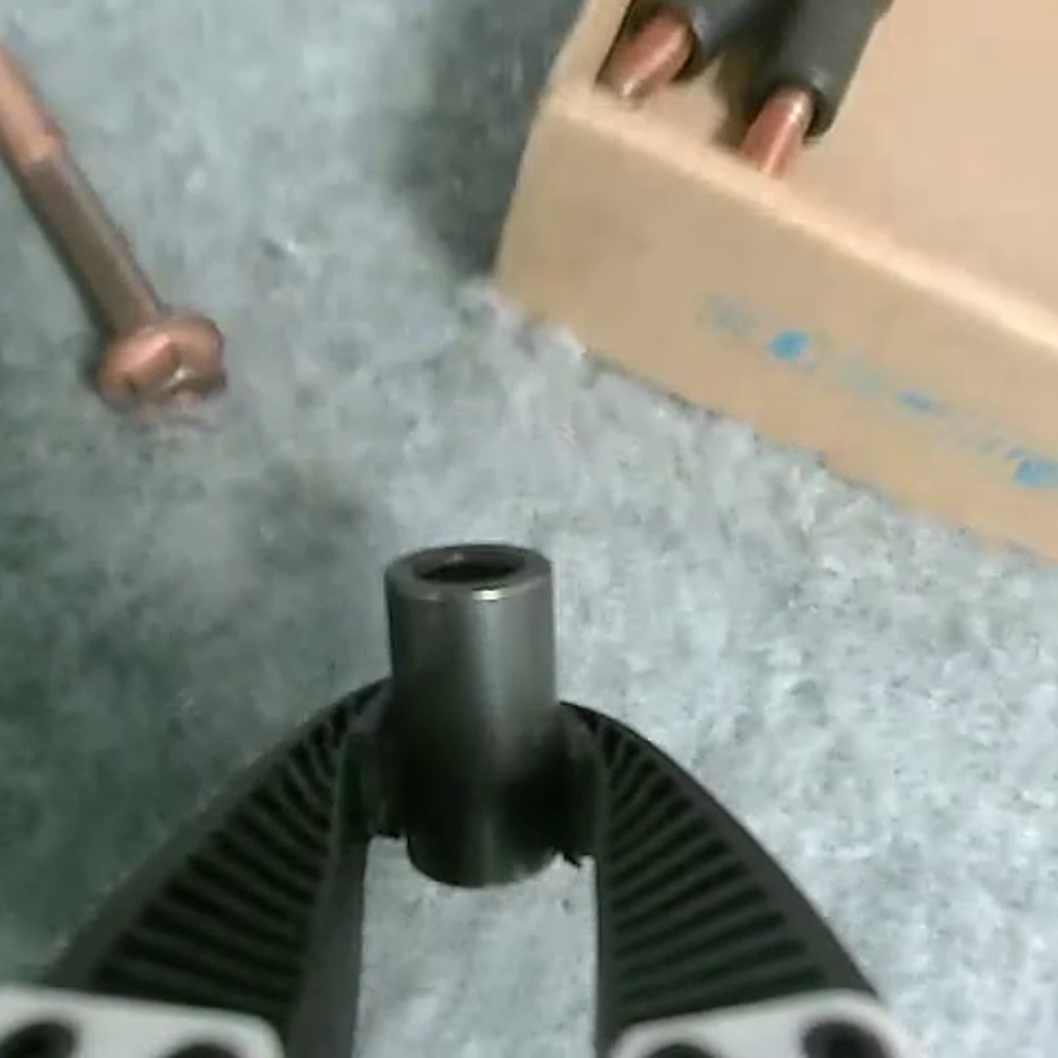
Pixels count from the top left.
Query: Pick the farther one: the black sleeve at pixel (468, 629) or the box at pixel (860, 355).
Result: I think the box.
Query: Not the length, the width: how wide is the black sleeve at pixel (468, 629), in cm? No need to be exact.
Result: It's about 2 cm across.
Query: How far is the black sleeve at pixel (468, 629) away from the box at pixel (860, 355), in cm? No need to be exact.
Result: Looks like 8 cm.
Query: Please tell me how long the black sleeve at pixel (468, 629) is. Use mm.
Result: 40 mm.
